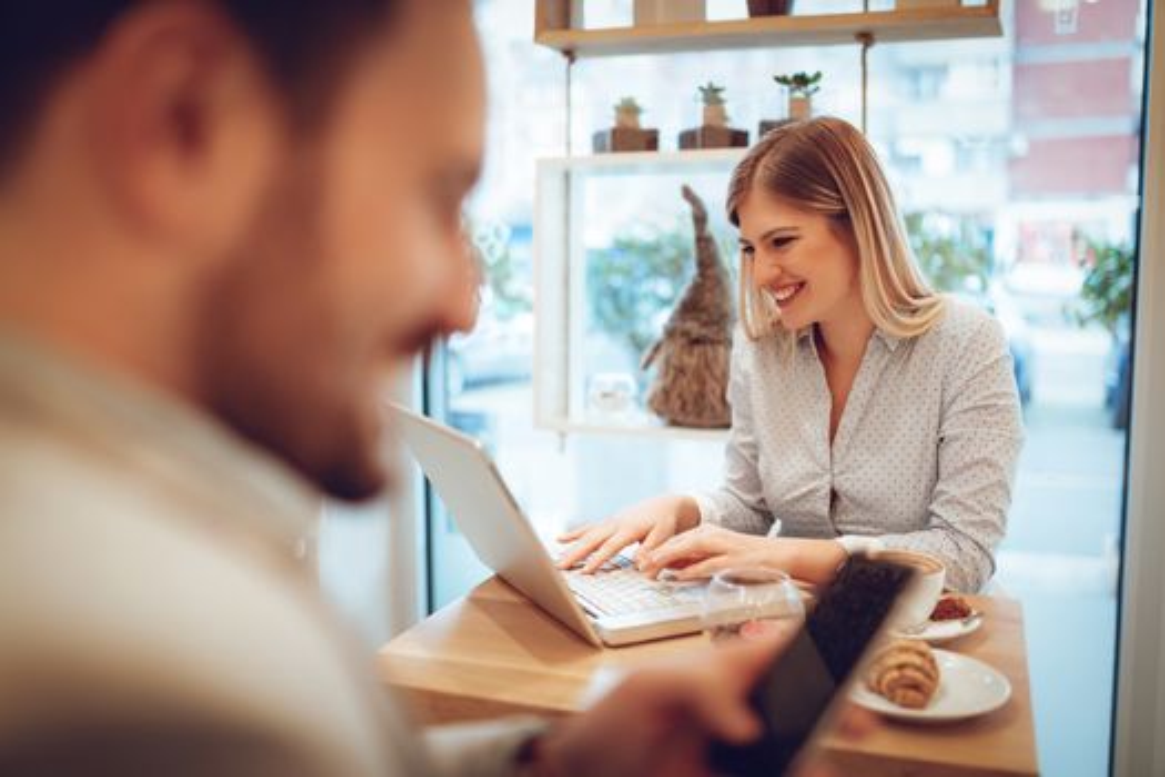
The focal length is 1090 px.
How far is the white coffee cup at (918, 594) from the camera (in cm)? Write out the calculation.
Edges: (910, 552), (910, 632)
Actual span ≈ 9.6 cm
Span in pixels = 632 - 552 = 80 px
Depth = focal length · actual span / span in pixels = 1090 · 9.6 / 80 = 130.8 cm
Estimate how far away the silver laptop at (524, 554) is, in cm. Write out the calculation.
Edges: (399, 429), (704, 627)
Actual span ≈ 45.0 cm
Span in pixels = √((704 - 399)² + (627 - 429)²) = 364 px
Depth = focal length · actual span / span in pixels = 1090 · 45.0 / 364 = 134.8 cm
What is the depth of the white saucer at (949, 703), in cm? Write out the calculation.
Edges: (852, 690), (1012, 690)
Actual span ≈ 16.5 cm
Span in pixels = 1012 - 852 = 160 px
Depth = focal length · actual span / span in pixels = 1090 · 16.5 / 160 = 112.4 cm
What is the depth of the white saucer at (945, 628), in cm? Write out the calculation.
Edges: (897, 635), (982, 620)
Actual span ≈ 10.5 cm
Span in pixels = √((982 - 897)² + (635 - 620)²) = 86 px
Depth = focal length · actual span / span in pixels = 1090 · 10.5 / 86 = 133.1 cm
